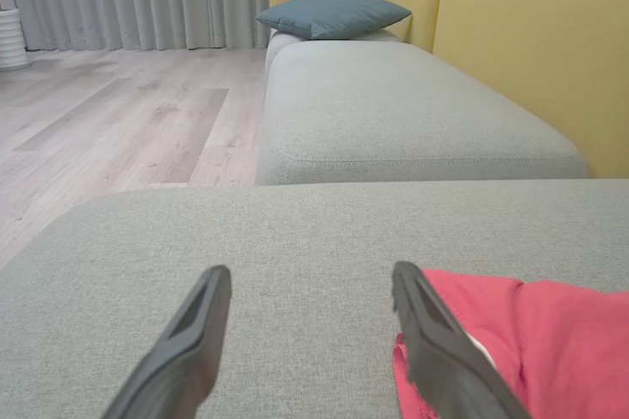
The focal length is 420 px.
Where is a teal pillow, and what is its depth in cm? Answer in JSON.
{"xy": [330, 13], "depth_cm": 162.4}
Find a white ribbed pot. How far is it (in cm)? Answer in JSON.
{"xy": [7, 38], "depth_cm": 272.9}
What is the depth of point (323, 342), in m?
0.282
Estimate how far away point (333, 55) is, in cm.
126.3
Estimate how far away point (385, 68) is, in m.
1.086
